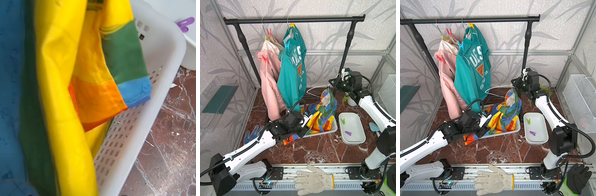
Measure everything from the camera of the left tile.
Prompt: Has the white basket located at (x=159, y=46) got more than 100mm of space between it and the camera?
Response: Yes.

Prompt: Has the spot at pixel (x=137, y=167) got more than 700mm of space between it and the camera?
Response: No.

Prompt: Has the spot at pixel (x=12, y=128) got more than 200mm of space between it and the camera?
Response: No.

